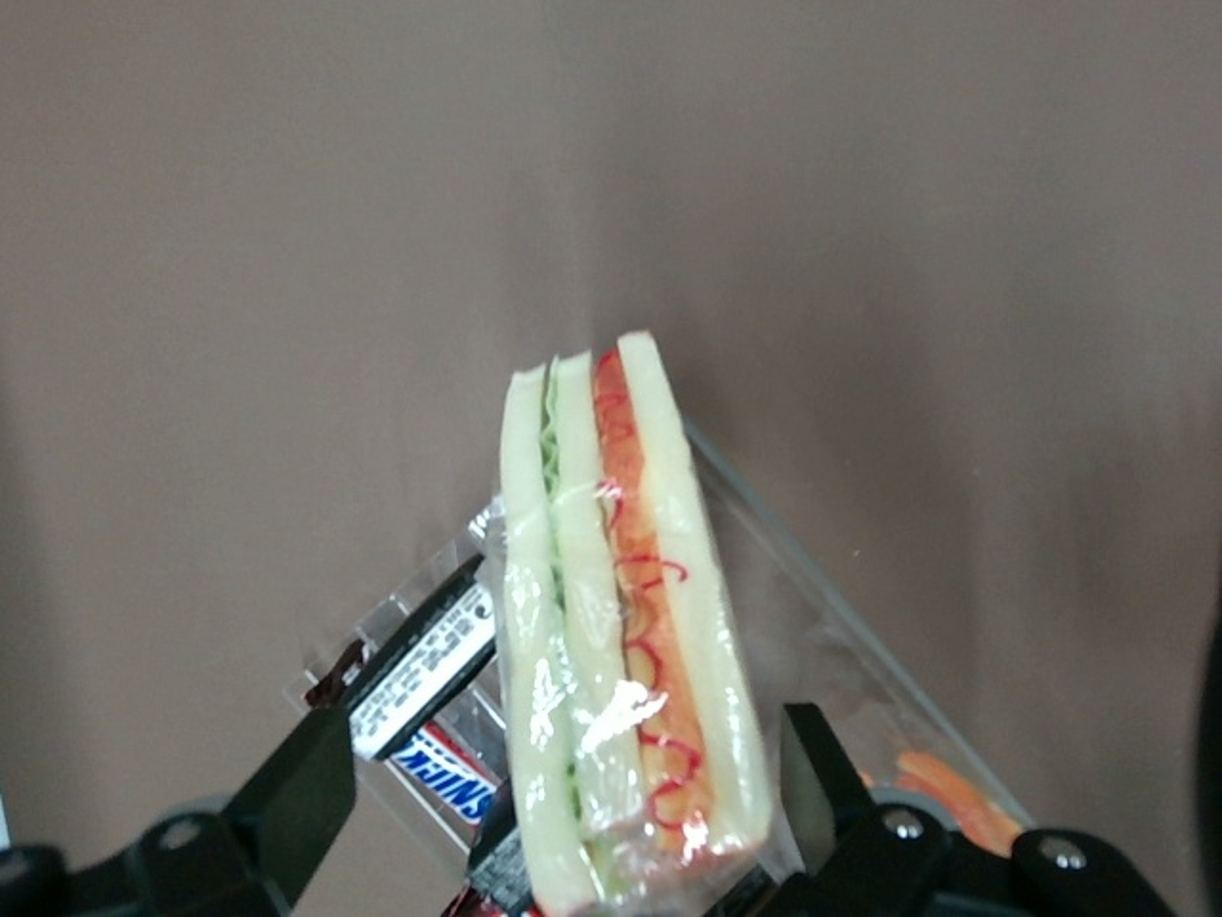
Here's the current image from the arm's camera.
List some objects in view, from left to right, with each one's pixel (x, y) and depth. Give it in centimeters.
1. wrapped sandwich: [638, 768]; 14.4 cm
2. orange food piece: [678, 789]; 14.2 cm
3. clear plastic container: [800, 639]; 38.7 cm
4. orange food piece: [980, 820]; 21.4 cm

